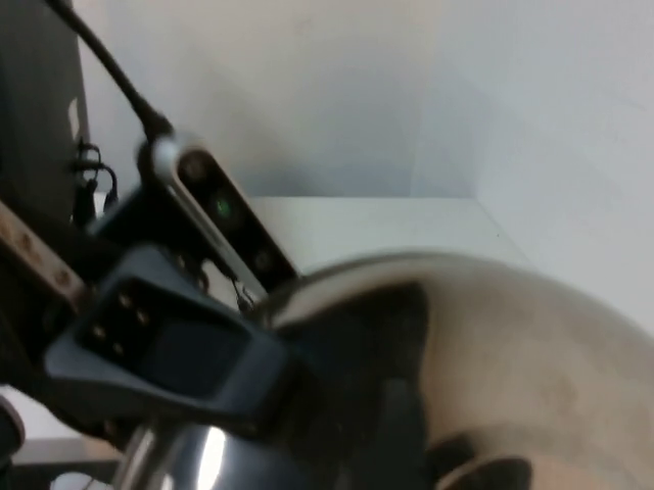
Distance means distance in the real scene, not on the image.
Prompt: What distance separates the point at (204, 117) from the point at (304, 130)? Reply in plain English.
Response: The direct distance between the point at (204, 117) and the point at (304, 130) works out to 18.9 centimetres.

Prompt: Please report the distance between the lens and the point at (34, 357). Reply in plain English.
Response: Looking through the camera, the point at (34, 357) is about 17.2 centimetres away.

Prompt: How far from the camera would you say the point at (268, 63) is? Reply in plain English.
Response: The z-distance from the camera to the point at (268, 63) is 109.7 centimetres.

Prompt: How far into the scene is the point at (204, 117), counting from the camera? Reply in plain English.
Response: The distance between the lens and the point at (204, 117) is 112.1 centimetres.

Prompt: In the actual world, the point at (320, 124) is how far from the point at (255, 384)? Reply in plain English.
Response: The direct distance between the point at (320, 124) and the point at (255, 384) works out to 108.6 centimetres.

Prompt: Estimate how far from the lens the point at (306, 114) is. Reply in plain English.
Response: In camera coordinates, the point at (306, 114) has a depth of 117.2 centimetres.

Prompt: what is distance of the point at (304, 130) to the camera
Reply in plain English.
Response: The camera sees the point at (304, 130) at a depth of 118.8 centimetres.

